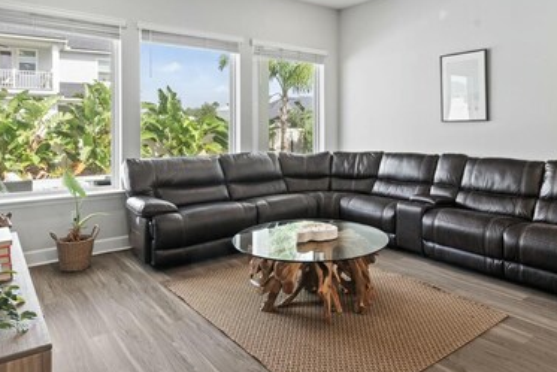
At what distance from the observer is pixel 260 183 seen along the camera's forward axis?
5.07 meters

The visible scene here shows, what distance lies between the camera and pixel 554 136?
3.67 meters

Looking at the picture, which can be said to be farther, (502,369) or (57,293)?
(57,293)

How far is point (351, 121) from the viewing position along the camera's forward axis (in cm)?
599

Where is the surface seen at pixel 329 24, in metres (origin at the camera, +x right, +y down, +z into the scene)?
(0.75, -2.37, 5.87)

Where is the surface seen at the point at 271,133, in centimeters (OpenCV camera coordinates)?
(-8, -72, 568)

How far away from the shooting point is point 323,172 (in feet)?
17.9

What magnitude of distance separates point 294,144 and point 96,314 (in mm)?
3486

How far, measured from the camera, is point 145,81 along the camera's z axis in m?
4.66

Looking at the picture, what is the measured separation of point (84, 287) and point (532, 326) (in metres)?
3.24

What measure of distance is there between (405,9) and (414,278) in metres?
3.38

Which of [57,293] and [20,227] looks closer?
[57,293]

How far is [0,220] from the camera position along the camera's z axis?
334cm

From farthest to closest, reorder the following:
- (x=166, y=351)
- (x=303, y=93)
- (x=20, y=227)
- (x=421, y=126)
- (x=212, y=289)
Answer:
(x=303, y=93) > (x=421, y=126) > (x=20, y=227) > (x=212, y=289) > (x=166, y=351)

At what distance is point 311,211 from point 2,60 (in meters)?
3.27

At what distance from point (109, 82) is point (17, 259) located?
104 inches

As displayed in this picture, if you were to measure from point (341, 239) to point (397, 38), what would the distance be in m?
3.22

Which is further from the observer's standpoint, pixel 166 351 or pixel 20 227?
pixel 20 227

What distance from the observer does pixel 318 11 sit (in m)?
5.74

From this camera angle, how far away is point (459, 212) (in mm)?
3649

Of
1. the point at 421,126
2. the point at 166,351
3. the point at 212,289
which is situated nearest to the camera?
the point at 166,351

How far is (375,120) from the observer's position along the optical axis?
5.61 meters

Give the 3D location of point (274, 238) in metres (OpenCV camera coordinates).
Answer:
(-0.01, 0.37, 3.22)
